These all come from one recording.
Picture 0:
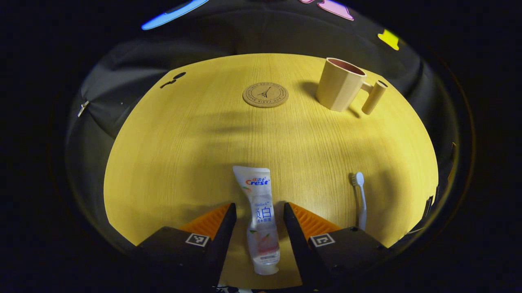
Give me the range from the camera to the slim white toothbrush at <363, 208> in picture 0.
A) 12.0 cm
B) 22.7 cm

A

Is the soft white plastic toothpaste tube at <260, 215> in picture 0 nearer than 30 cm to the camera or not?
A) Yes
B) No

A

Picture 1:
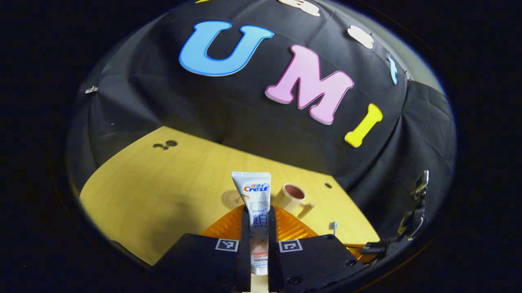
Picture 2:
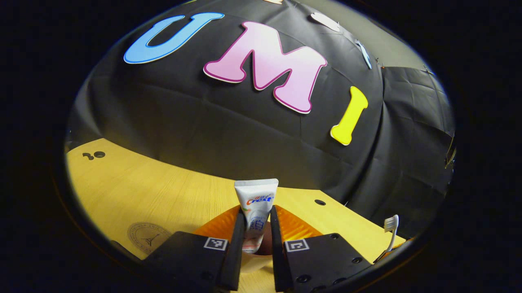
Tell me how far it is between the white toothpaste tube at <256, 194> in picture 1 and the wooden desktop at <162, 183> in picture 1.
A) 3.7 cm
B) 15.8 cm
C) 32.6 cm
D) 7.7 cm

C

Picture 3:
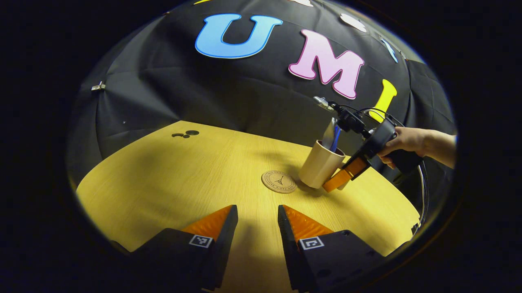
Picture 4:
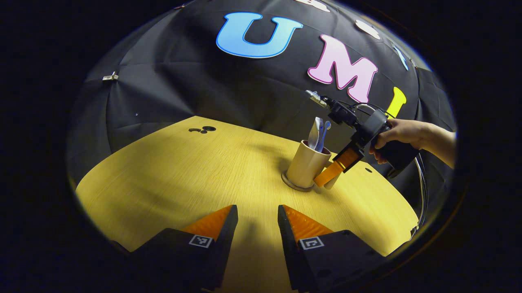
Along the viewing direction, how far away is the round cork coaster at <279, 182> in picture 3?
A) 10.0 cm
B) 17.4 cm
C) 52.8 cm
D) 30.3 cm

D

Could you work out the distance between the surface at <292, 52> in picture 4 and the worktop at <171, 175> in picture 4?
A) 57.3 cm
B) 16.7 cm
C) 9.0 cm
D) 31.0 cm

A

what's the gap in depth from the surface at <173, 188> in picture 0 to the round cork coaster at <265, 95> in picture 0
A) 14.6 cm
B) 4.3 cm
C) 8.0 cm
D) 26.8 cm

C

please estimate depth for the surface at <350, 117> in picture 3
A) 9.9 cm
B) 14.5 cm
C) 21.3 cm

C

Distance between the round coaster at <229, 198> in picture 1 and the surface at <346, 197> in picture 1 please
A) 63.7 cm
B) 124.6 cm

A

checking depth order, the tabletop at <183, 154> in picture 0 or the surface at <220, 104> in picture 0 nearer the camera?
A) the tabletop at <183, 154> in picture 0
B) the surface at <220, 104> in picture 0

A

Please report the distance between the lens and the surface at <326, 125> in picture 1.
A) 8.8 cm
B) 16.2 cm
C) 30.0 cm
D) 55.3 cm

D

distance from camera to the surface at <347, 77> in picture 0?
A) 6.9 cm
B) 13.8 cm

B

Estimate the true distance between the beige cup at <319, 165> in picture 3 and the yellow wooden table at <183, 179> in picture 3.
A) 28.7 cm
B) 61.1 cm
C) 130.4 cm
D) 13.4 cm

A

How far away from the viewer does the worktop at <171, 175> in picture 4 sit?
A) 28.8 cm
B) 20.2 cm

B

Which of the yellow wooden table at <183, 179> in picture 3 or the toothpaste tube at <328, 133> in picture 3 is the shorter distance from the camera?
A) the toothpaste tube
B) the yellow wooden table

B

